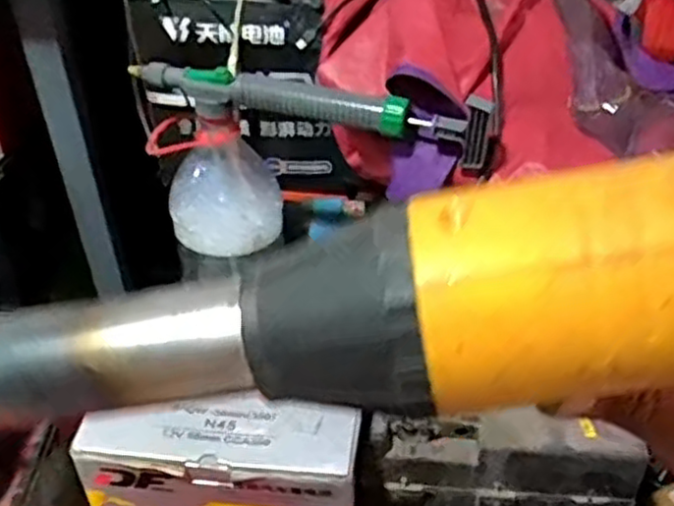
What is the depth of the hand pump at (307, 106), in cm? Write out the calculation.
Edges: (132, 76), (474, 127)
Physical size ≈ 27.8 cm
Size in pixels = √((474 − 132)² + (127 − 76)²) = 346 px
Focal length ≈ 740 px
Depth = focal length × physical size ÷ size in pixels = 740 × 27.8 ÷ 346 = 59.5 cm
